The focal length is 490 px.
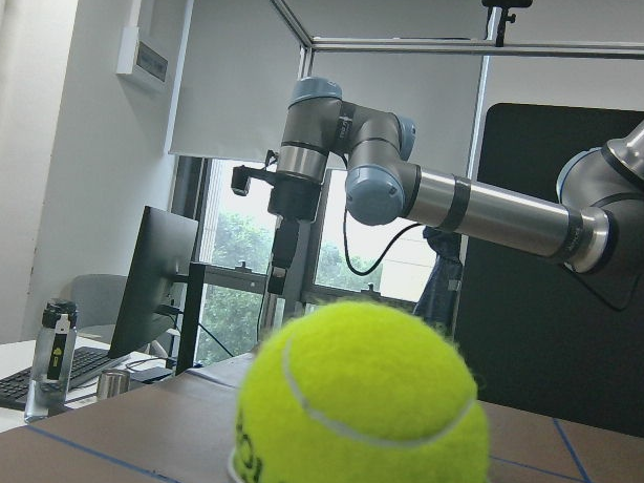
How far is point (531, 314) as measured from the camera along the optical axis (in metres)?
2.036

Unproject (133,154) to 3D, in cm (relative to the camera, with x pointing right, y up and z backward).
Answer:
(-102.6, 47.2, -265.6)

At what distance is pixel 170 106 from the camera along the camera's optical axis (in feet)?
9.545

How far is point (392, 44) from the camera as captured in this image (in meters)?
1.367

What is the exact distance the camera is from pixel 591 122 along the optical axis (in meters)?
2.169

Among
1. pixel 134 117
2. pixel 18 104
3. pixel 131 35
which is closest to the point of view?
pixel 18 104

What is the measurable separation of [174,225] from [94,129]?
1480 mm

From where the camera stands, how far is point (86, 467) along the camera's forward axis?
599 mm

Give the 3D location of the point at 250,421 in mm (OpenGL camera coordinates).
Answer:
(-21, -52, -139)

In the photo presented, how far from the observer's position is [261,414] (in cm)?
13.7

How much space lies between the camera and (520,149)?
2.226 m

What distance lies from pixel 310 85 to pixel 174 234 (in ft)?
2.137

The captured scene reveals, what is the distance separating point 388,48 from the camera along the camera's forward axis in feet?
4.505

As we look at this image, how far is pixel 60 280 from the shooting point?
2.282 m

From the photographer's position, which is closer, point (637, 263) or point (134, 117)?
point (637, 263)

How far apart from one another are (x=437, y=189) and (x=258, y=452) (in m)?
0.533

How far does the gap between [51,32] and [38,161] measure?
586 mm

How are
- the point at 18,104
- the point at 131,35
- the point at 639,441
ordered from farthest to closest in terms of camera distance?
the point at 131,35
the point at 18,104
the point at 639,441

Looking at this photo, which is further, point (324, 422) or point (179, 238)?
point (179, 238)

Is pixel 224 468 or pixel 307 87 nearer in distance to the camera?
pixel 224 468

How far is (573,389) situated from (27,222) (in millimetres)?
2415

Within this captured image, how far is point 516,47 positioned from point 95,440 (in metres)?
1.271

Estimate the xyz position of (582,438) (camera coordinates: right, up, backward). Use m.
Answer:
(0.567, -0.428, -1.059)
